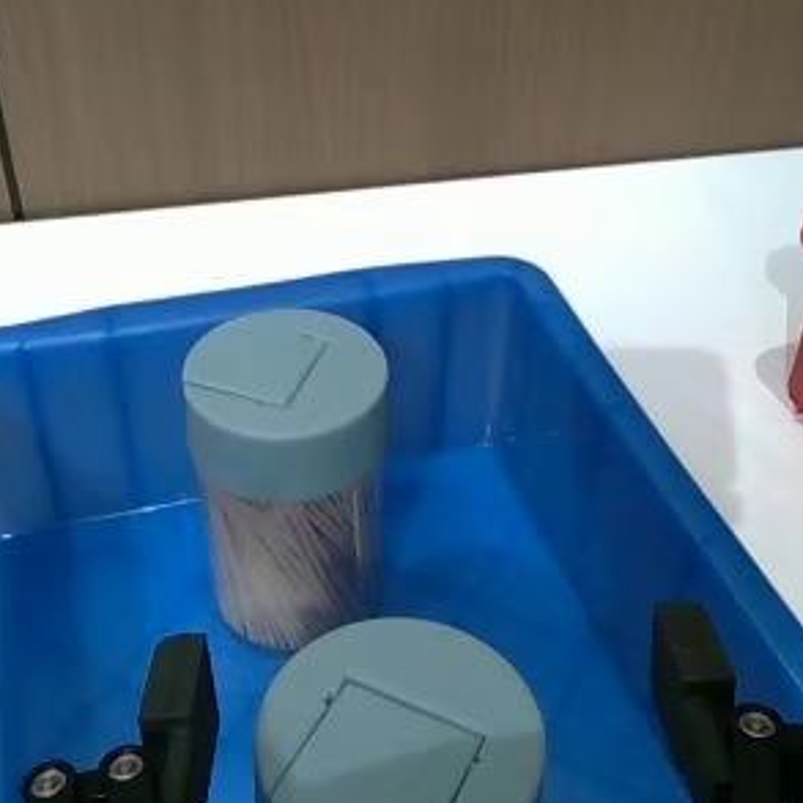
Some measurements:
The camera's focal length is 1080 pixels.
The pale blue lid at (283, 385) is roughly 44 mm across.
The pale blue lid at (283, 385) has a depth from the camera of 247 mm.
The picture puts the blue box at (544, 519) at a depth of 318 mm.
